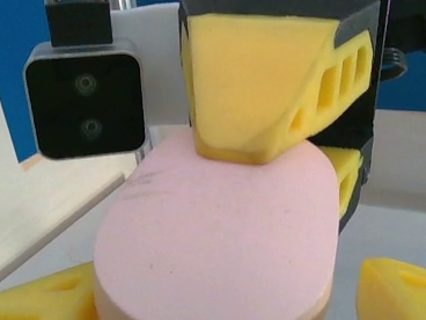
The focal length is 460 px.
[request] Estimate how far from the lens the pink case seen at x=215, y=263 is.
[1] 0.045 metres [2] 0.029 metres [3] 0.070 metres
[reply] 3
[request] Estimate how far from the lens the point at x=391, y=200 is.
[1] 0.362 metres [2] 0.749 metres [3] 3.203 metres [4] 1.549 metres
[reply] 2
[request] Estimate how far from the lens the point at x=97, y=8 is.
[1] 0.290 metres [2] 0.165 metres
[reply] 2
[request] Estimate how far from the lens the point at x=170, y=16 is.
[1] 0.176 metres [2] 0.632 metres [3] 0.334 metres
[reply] 1
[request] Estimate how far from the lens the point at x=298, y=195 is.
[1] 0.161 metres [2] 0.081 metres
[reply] 2
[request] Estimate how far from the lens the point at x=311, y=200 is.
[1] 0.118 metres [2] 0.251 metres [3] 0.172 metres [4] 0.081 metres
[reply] 4
